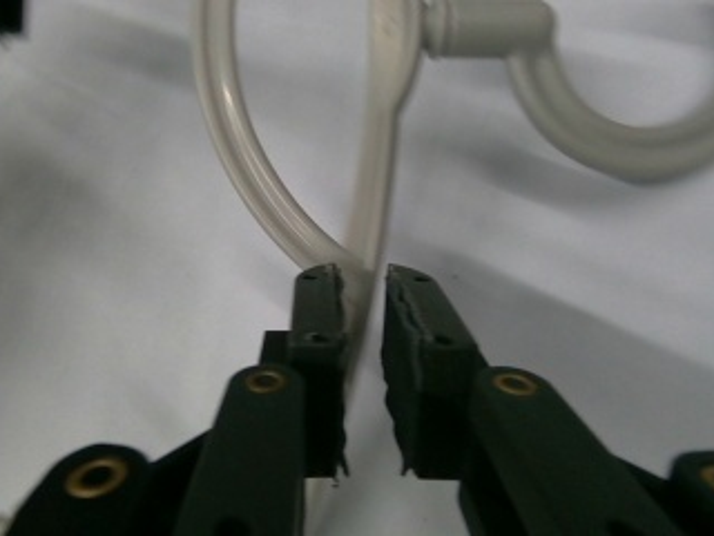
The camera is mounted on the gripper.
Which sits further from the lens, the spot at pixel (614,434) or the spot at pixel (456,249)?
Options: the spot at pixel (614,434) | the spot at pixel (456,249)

the spot at pixel (456,249)

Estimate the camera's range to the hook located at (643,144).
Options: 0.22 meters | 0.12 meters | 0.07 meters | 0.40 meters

0.12 meters

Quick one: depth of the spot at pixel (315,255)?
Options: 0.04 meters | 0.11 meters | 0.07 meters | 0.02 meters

0.11 meters

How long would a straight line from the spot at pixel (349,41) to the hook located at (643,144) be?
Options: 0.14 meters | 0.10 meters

0.10 meters

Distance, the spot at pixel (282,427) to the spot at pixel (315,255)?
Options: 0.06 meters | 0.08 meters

0.06 meters

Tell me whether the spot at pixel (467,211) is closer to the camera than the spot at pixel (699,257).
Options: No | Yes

No

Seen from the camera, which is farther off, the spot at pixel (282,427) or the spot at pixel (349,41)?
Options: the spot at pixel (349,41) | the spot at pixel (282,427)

the spot at pixel (349,41)

